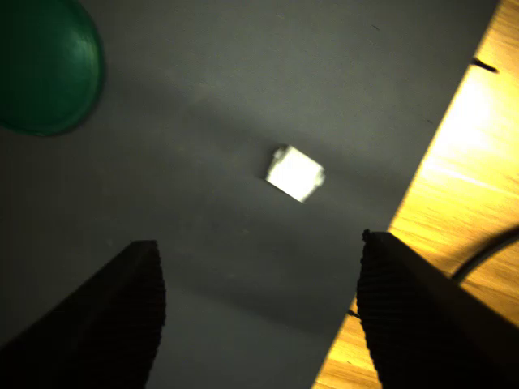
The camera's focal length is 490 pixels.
<question>Is the terminal seen at (296, 173) more than 4 cm in width?</question>
<answer>Nope</answer>
<question>Estimate, in the real 3D scene, the distance from the lid seen at (45, 65) to the terminal seen at (296, 173). I need it in cm. Use a full sentence.</question>
<answer>Measured point to point, the lid seen at (45, 65) and the terminal seen at (296, 173) are 13.7 cm apart.</answer>
